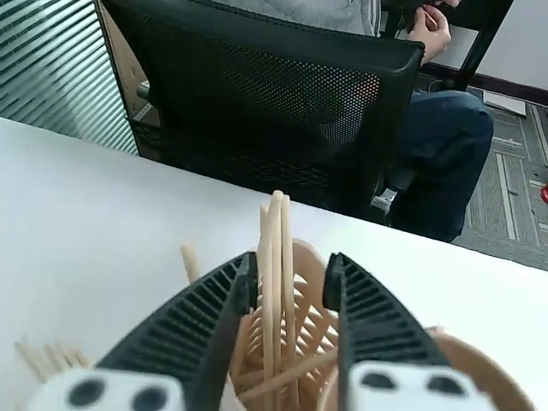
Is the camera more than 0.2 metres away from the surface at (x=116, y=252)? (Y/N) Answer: Y
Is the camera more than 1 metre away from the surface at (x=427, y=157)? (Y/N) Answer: N
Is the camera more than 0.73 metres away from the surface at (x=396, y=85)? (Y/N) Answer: N
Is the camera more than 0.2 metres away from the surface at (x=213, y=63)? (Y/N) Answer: Y
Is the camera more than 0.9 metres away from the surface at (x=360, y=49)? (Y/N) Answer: N
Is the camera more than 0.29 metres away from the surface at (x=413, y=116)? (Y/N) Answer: Y
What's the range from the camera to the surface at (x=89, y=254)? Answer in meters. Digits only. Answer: 0.351
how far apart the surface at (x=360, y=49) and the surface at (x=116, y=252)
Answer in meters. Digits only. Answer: 0.296
